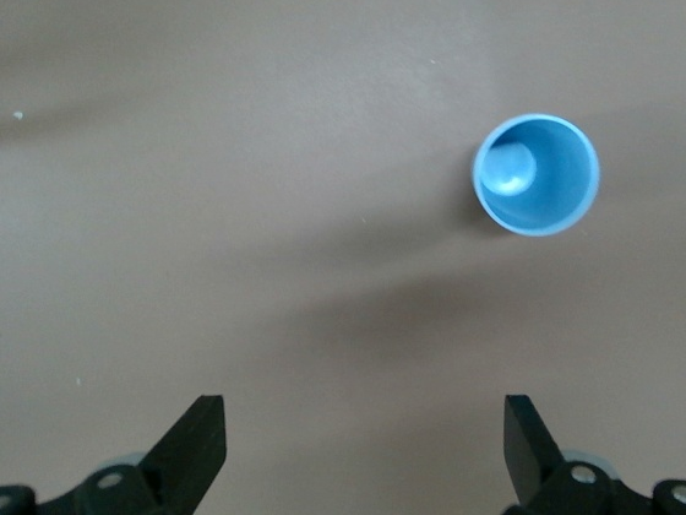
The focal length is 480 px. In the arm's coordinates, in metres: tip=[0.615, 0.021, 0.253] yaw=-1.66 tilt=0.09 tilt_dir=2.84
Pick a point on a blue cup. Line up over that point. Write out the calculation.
Blue cup: at (537, 164)
Spot straight below the gripper: (389, 244)
Offset right in the image: about 0.125 m
Offset up in the image: about 0.067 m
Image right, in the arm's axes = (cos(yaw), sin(yaw)) = (cos(-1.66), sin(-1.66)) = (-0.089, -0.996)
Image up, in the arm's axes = (-sin(yaw), cos(yaw)) = (0.996, -0.089)
Move = offset right * image right + offset up * image up = 0.125 * (-0.089, -0.996) + 0.067 * (0.996, -0.089) = (0.056, -0.130) m
Goal = tip + move = (0.615, 0.021) + (0.056, -0.130) = (0.671, -0.109) m
Distance to move = sqrt(0.056^2 + (-0.130)^2) = 0.142 m
Lined up already (within 0.02 m)? 0.142 >= 0.02, so no
